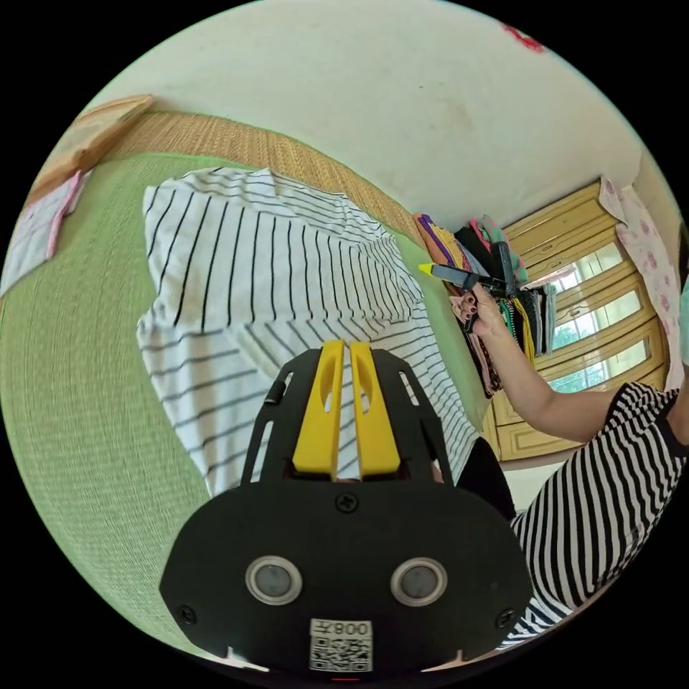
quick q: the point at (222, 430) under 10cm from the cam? No.
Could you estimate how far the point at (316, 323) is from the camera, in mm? 353mm.
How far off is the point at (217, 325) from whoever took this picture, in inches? 9.5in.
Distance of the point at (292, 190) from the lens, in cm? 44.7cm.
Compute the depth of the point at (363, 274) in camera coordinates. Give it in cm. 50.3cm.
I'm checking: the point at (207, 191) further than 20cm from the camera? Yes.
